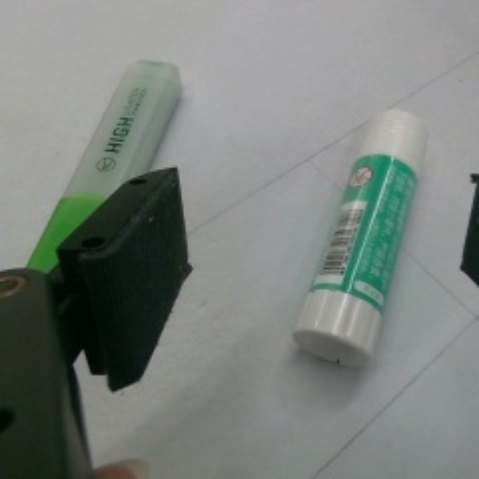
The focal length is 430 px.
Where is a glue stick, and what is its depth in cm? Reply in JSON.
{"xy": [366, 238], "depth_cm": 13.8}
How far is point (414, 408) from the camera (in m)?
0.136
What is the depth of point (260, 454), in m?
0.128
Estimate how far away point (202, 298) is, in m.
0.152
